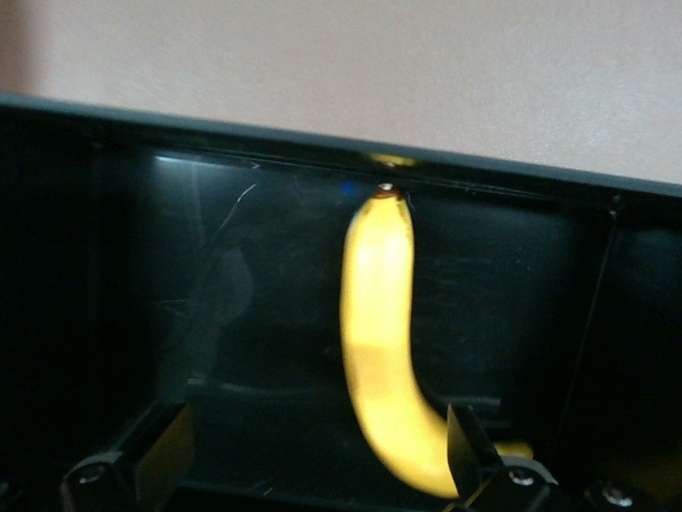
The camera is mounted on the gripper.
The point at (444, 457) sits 235 millimeters from the camera.
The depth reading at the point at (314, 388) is 268 millimeters.
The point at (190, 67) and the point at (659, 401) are 293 millimeters apart.
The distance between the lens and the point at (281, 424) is 273 millimeters.
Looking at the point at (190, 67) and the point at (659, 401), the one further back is the point at (190, 67).
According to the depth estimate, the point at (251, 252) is 254 millimeters from the camera.
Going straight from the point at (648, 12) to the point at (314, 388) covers 276 millimeters.
